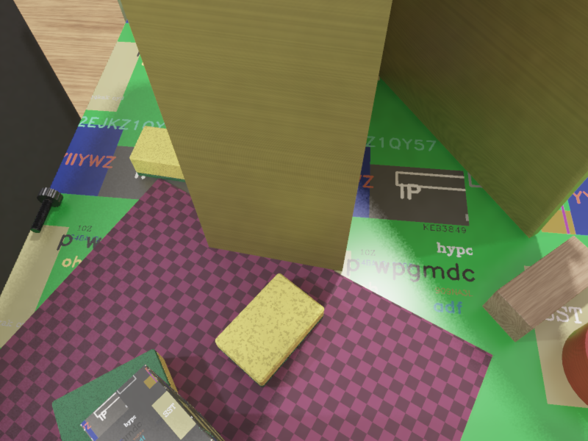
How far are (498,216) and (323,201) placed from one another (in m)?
0.283

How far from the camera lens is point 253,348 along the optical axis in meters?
0.482

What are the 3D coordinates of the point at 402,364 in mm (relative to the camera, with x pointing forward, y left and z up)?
(497, -116, -155)

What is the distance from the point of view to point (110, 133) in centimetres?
67.5

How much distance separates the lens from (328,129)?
0.352 m

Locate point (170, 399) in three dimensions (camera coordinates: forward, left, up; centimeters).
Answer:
(29.4, 7.8, -11.4)

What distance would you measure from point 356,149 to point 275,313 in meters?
0.219

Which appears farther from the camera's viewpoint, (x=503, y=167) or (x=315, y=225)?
(x=503, y=167)

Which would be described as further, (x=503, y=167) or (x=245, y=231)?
(x=503, y=167)

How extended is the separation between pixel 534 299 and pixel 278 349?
0.273 m

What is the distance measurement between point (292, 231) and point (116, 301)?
224 millimetres

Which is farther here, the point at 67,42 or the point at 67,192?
the point at 67,42

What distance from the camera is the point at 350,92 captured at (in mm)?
317

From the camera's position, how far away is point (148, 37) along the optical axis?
1.023 feet

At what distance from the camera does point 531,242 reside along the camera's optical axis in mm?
574

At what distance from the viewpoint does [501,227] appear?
23.06 inches

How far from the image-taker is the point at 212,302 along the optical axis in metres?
0.536
